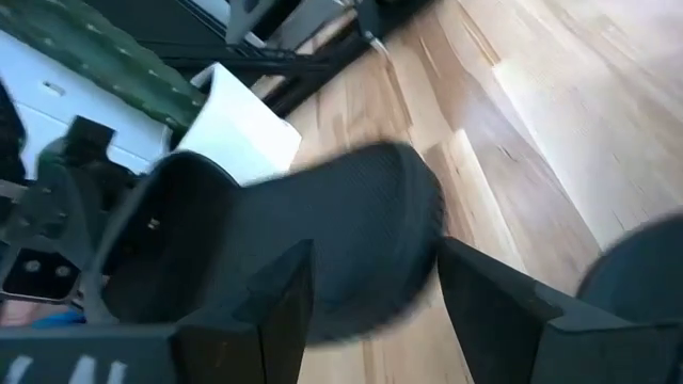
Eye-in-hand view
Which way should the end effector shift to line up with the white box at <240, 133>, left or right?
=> left
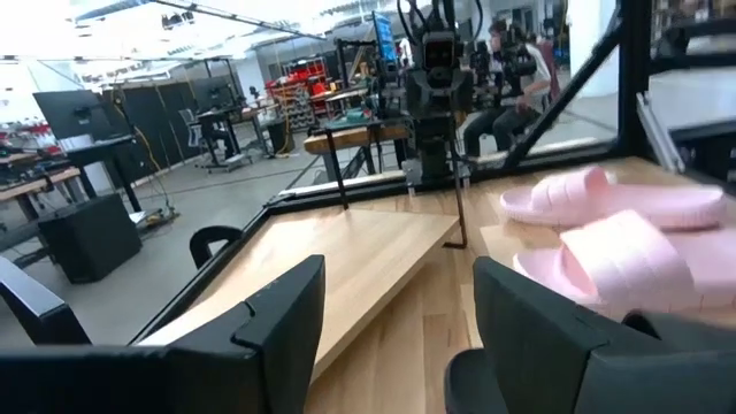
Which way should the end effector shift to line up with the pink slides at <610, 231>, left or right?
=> right
